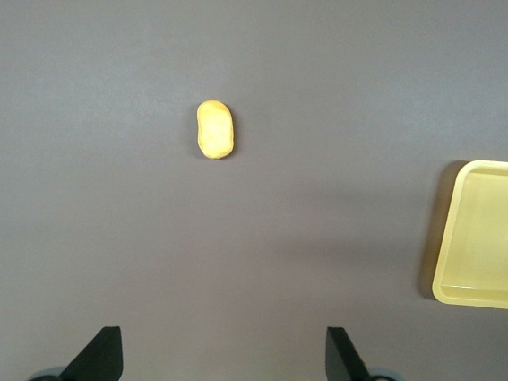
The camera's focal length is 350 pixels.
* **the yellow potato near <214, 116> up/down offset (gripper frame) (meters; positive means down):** -0.19
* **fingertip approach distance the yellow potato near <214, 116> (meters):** 0.39
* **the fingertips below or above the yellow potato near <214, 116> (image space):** below
